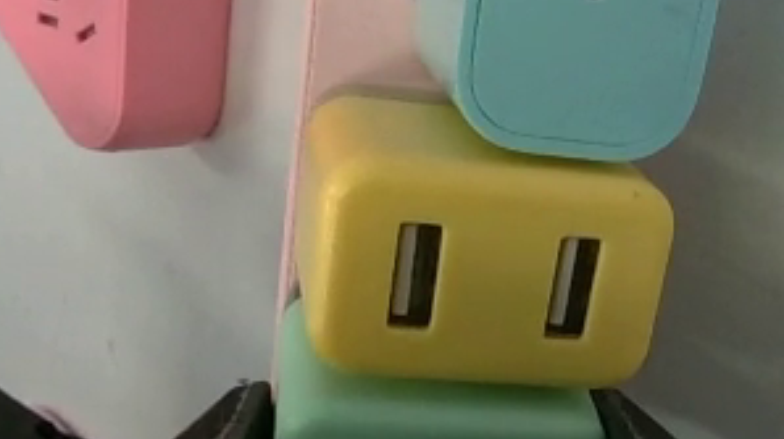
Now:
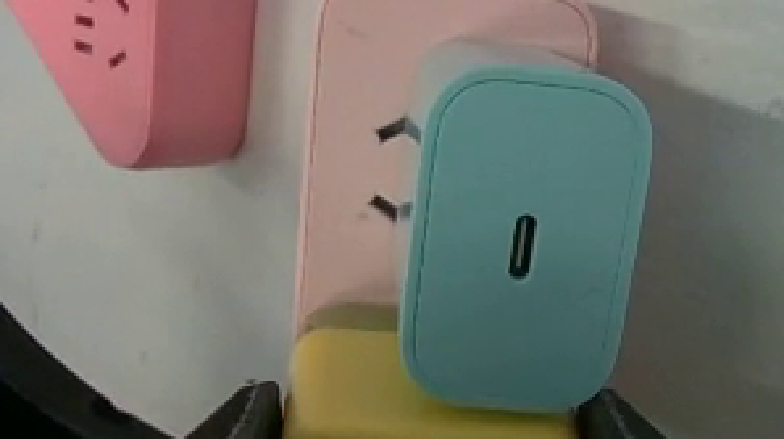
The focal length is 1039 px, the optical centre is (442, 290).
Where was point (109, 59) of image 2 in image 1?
[76, 32]
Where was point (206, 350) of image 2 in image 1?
[180, 341]
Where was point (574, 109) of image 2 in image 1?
moved
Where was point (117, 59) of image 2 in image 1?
[85, 32]
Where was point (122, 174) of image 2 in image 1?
[90, 156]
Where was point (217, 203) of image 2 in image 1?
[190, 187]
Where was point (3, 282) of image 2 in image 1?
out of view
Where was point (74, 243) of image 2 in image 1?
[34, 228]
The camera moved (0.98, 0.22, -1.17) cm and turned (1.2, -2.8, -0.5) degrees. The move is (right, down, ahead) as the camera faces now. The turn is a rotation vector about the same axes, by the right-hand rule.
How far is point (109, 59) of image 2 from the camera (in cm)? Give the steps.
Same point in image 1: (76, 32)
Lens distortion: small
With the camera's turn undone = (76, 32) rotated by (-1.2, 2.8, 0.5) degrees = (136, 56)
Disparity in x = 136 - 109 = 27 px
Pixels from centre = 136 - 442 = -306 px
Depth = (focal length * move right - pixels from centre * move ahead) / disparity = (1039 * 0.98 - (-306) * (-1.17)) / 27 = (1018.22 - 358.02) / 27 = 660.2 / 27 = 24.5 cm
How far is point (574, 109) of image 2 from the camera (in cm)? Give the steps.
Same point in image 1: it moved, so can't triangulate
Estimated depth ≈ 12.3 cm
